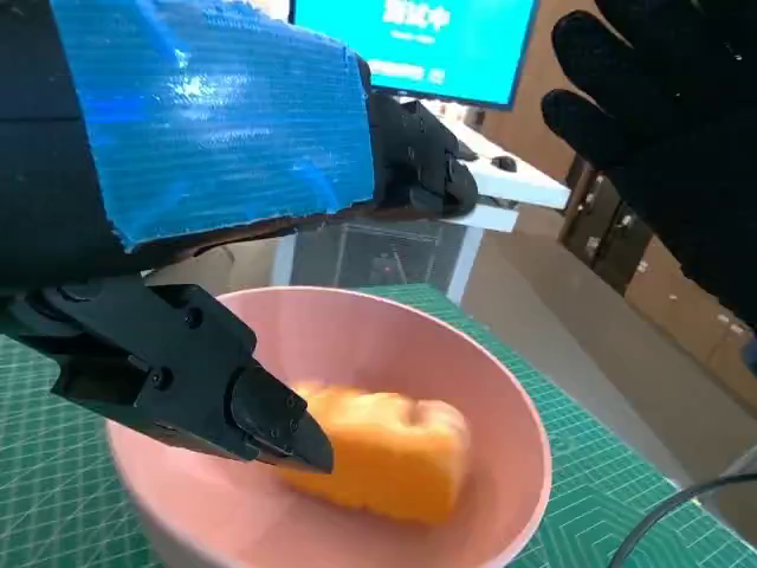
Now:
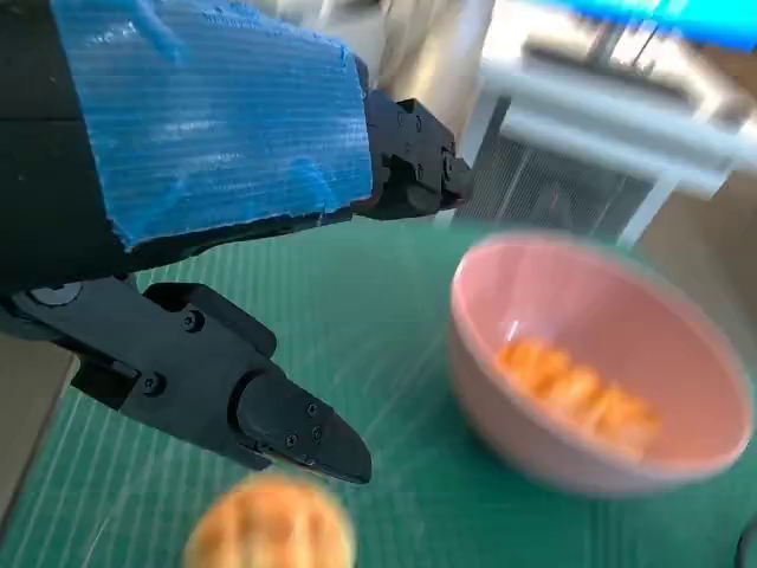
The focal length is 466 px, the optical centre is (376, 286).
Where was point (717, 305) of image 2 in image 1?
[554, 335]
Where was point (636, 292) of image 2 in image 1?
[418, 325]
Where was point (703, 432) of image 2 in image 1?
[511, 483]
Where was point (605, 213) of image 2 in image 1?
[431, 267]
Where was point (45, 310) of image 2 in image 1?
on the gripper
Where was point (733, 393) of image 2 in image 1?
[533, 420]
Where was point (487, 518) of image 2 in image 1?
out of view
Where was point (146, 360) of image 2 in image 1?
on the gripper
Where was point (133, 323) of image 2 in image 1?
on the gripper
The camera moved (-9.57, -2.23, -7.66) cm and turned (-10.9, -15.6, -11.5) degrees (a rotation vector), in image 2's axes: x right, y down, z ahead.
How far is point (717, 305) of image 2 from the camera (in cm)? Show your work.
In image 1: (554, 335)
Lens distortion: small
Corrected for the turn = (554, 335) rotated by (10.9, 15.6, 11.5) degrees = (710, 301)
Disparity in x = 710 − 717 = -7 px, too small to triangulate
Depth by eye ≈ 180.7 cm
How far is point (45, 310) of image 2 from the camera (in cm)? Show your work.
In image 1: it moves with the camera, so can't triangulate
Depth by eye ≈ 6.5 cm
